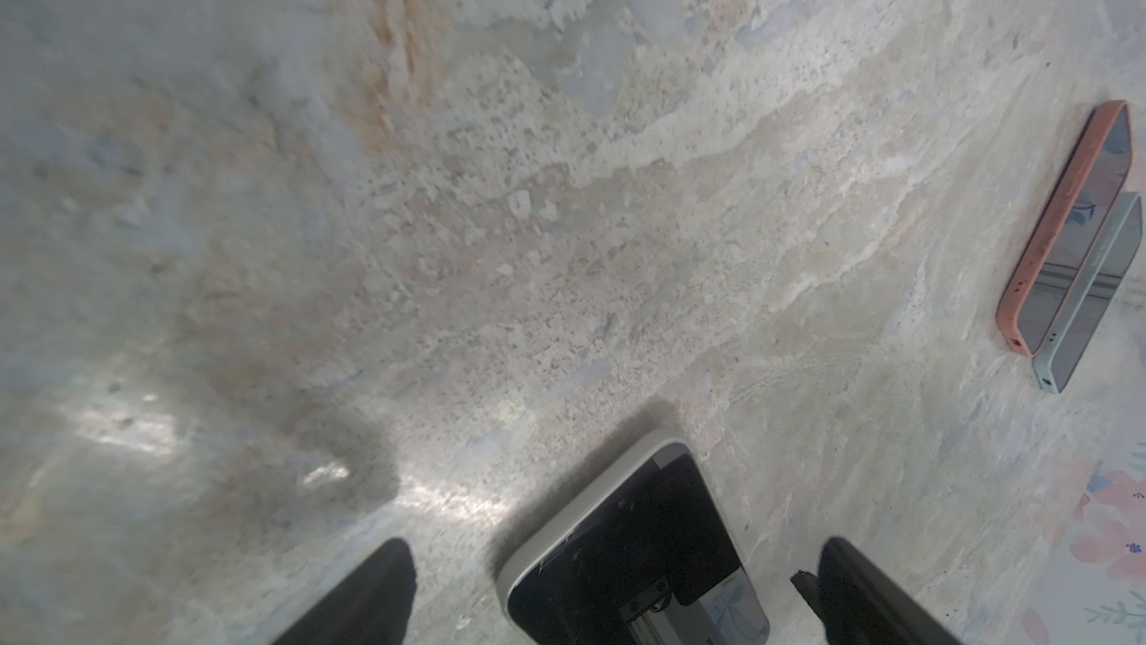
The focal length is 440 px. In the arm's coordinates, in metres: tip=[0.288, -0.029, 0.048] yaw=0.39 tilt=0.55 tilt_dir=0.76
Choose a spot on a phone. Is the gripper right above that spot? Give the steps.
Phone: pixel (1077, 211)
Where the gripper would land: (541, 462)
Gap right in the picture ≈ 0.361 m
Gap up in the picture ≈ 0.055 m
Picture right, in the arm's axes = (cos(yaw), sin(yaw)) = (cos(0.39), sin(0.39)) = (0.925, 0.380)
Picture up, in the arm's axes = (-sin(yaw), cos(yaw)) = (-0.380, 0.925)
Move = gap right × picture right + gap up × picture up = 0.361 × (0.925, 0.380) + 0.055 × (-0.380, 0.925) = (0.313, 0.188) m
Goal = tip + move = (0.288, -0.029) + (0.313, 0.188) = (0.601, 0.159) m
Length of the move = √(0.313² + 0.188²) = 0.365 m
Lined up (within 0.02 m)? 0.365 ≥ 0.02, so no
